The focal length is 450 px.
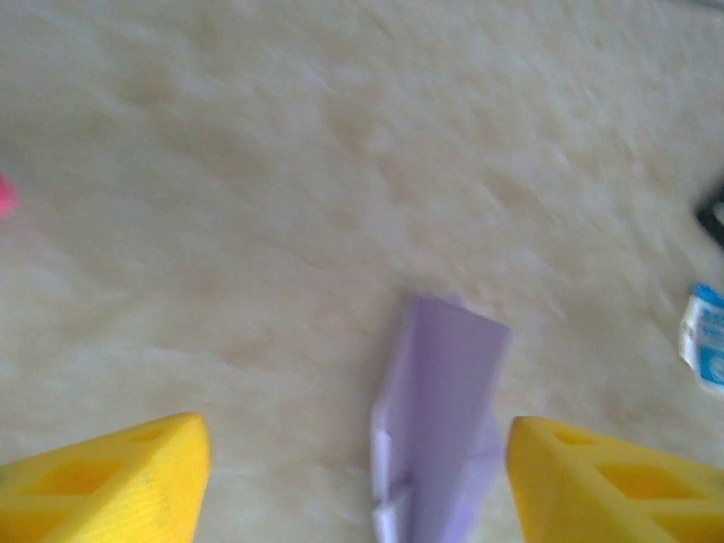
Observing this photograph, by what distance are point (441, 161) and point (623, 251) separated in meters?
0.166

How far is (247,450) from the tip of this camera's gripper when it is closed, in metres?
0.165

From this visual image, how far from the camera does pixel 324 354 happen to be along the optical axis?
26.3 centimetres

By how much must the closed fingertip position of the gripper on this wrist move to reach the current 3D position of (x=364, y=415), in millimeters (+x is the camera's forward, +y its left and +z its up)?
(165, -5, -47)

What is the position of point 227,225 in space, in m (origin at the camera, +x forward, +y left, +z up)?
(0.268, 0.076, 0.030)

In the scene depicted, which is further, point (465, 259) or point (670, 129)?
point (670, 129)

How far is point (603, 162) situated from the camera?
373 mm

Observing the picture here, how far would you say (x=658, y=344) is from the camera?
0.335 meters

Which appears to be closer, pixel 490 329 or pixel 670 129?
pixel 490 329

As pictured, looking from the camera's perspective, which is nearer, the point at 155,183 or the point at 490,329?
the point at 490,329

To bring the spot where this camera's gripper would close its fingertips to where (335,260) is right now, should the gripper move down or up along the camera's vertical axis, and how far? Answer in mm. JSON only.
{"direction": "up", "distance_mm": 43}

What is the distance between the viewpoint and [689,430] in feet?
1.053

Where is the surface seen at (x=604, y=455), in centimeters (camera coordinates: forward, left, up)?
(7.3, -4.1, -3.0)

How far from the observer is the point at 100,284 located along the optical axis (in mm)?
240

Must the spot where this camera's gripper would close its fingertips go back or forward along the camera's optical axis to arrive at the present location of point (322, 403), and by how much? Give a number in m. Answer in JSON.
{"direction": "forward", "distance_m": 0.161}

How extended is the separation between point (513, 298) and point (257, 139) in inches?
8.01

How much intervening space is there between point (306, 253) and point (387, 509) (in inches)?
5.88

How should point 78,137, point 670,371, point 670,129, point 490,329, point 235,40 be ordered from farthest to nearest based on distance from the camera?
point 670,129 > point 670,371 > point 235,40 > point 78,137 > point 490,329

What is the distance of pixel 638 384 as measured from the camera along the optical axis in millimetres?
320

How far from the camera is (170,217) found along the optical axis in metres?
0.260

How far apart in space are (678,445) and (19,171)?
1.506ft

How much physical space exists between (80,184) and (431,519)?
0.875 ft

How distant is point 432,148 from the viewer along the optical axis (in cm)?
32.6

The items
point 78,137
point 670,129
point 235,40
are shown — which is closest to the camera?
point 78,137

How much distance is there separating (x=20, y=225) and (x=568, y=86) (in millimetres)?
420

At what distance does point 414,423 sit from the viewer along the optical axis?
253mm

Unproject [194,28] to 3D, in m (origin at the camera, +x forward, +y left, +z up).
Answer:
(0.299, 0.109, 0.167)
